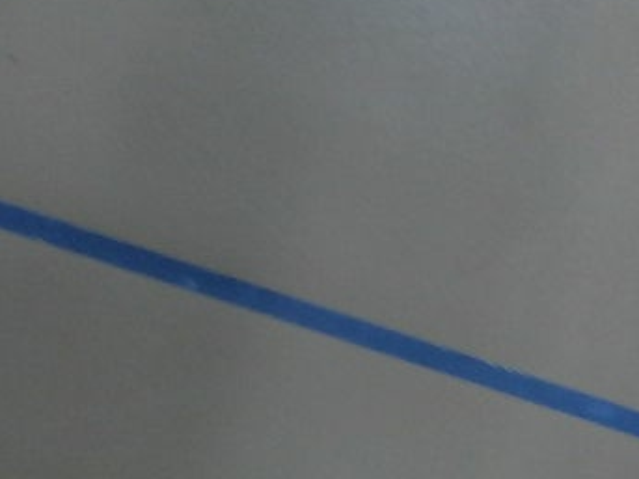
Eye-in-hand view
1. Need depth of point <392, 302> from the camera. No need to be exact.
Around 33 cm
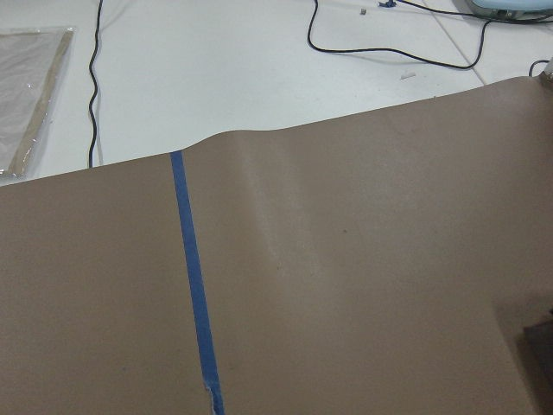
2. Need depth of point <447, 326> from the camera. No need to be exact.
Around 28 cm
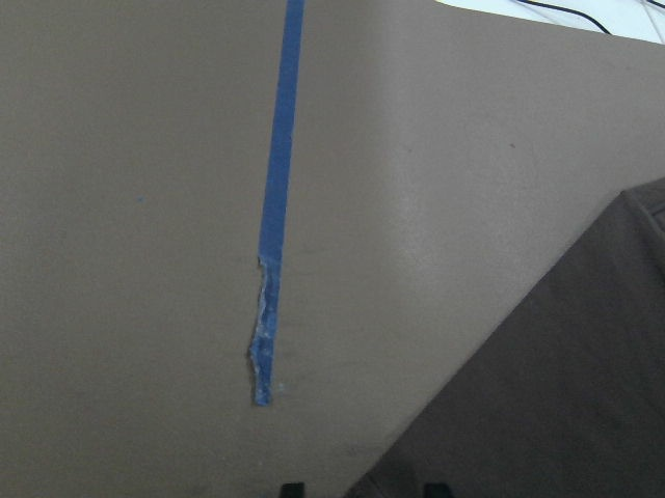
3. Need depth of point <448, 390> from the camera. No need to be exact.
Around 18 cm
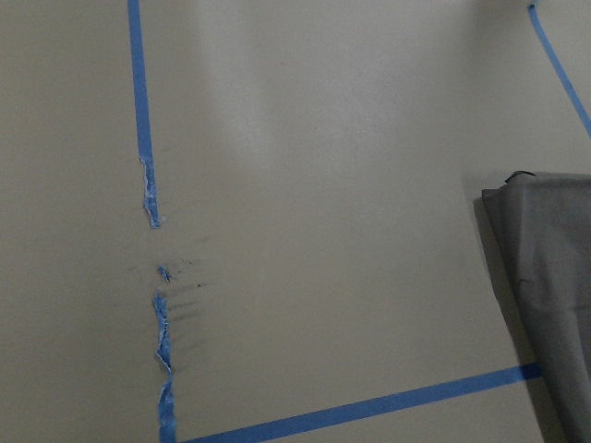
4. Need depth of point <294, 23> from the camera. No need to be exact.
Around 40 cm
